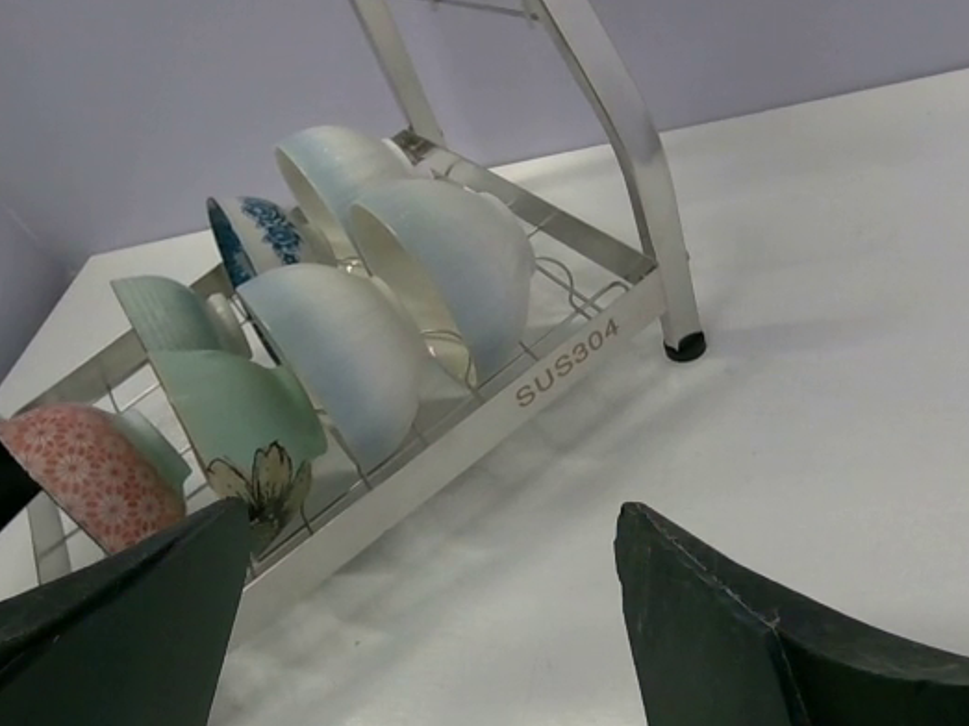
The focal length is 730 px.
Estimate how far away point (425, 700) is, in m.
0.359
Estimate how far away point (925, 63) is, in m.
0.492
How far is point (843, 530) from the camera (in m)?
0.331
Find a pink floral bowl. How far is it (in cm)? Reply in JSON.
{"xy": [71, 447], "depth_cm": 34.4}
